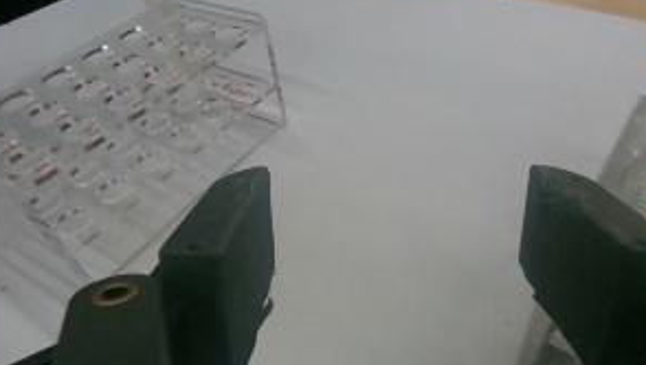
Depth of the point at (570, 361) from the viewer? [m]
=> approximately 0.151 metres
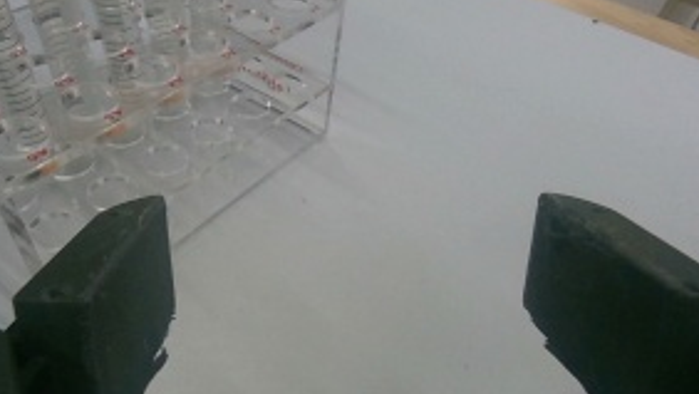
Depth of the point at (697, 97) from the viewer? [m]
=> approximately 0.345 metres
